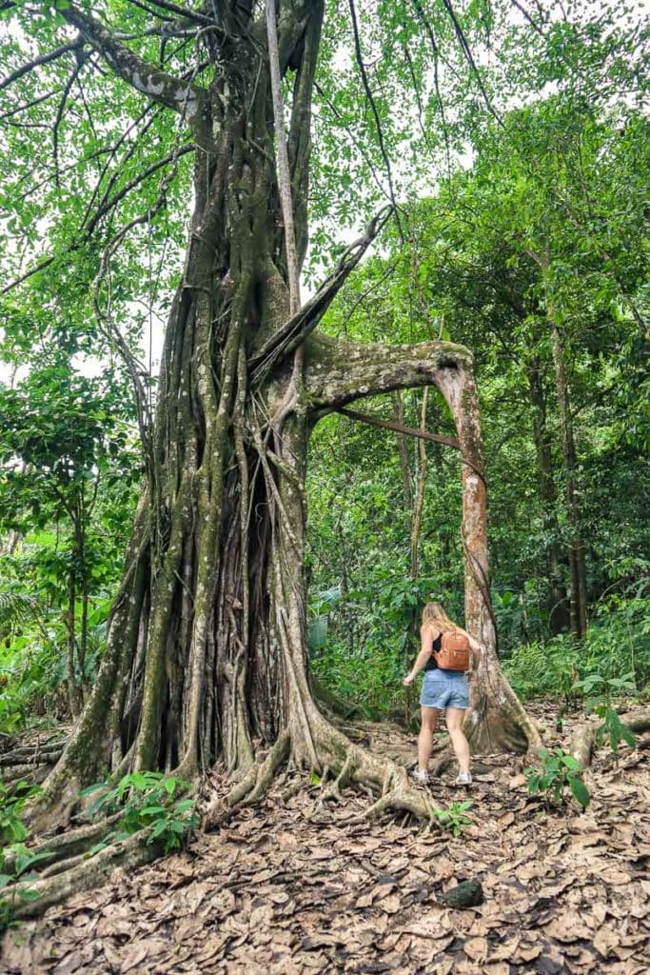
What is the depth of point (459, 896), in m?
2.535
